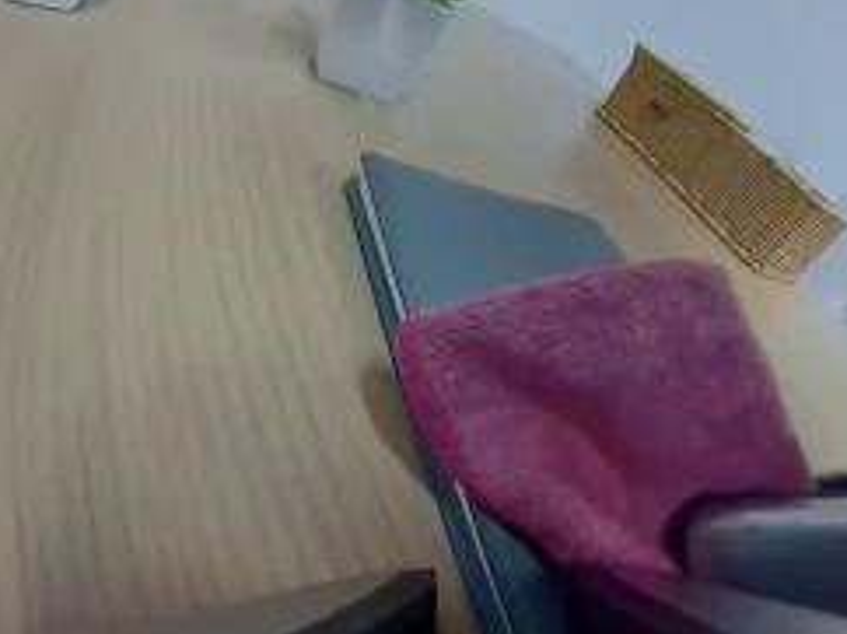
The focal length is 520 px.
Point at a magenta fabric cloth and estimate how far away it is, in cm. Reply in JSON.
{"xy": [593, 404], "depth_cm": 11.1}
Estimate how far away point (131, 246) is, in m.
0.138
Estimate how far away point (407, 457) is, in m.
0.139
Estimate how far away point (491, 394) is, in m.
0.115
